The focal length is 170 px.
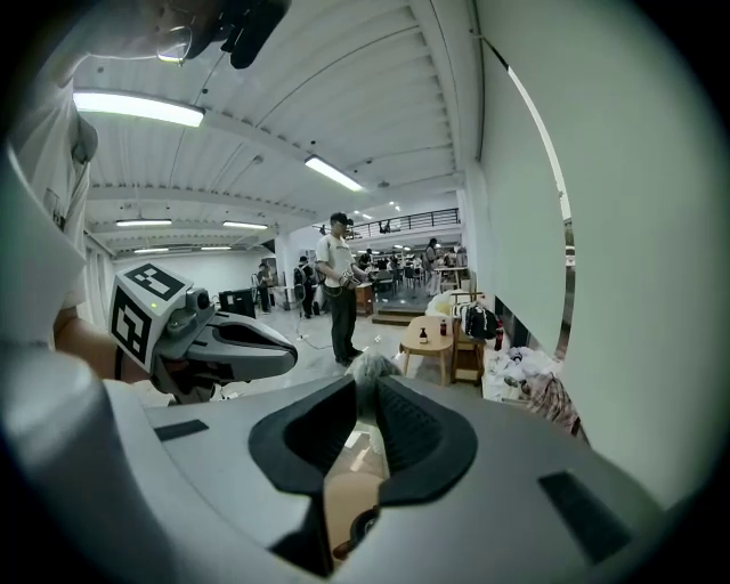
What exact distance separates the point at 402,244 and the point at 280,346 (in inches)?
192.94

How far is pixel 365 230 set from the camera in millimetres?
4848

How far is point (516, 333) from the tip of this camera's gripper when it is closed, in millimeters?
1675

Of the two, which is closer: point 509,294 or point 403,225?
point 509,294

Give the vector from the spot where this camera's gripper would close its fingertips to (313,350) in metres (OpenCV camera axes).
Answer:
(-0.841, 0.891, 2.432)

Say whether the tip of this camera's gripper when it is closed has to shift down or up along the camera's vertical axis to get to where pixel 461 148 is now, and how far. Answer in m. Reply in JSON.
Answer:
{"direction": "up", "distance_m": 1.867}

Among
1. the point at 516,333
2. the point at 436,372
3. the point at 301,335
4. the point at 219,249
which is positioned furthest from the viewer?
the point at 219,249

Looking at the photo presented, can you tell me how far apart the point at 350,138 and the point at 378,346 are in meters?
2.967

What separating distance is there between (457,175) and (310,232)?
421.1 cm

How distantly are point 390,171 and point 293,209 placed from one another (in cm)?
265.4

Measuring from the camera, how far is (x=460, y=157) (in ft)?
6.309

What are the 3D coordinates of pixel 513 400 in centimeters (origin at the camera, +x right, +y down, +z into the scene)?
(57.6, 43.6, 48.5)

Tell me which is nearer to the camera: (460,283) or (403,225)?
(460,283)

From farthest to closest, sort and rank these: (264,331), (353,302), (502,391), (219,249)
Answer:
(219,249) > (353,302) > (502,391) > (264,331)

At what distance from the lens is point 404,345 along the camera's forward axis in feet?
4.995

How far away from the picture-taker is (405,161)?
241.0 cm

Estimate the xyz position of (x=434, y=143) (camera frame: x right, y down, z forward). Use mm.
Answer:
(939, -2083, 1907)

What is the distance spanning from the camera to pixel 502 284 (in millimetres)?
1469

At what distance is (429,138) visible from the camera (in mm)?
1818

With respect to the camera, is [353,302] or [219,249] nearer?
[353,302]

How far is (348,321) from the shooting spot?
2098 mm

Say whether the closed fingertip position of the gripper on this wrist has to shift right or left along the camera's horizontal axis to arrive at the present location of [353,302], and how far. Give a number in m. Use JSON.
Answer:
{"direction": "left", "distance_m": 0.173}

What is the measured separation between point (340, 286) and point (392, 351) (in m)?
1.216

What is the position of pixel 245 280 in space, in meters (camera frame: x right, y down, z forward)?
(-4.008, -0.340, 4.986)

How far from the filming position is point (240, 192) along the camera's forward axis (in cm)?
263.0

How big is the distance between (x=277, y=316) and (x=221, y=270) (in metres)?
2.546

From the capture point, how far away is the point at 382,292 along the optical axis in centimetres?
502.1
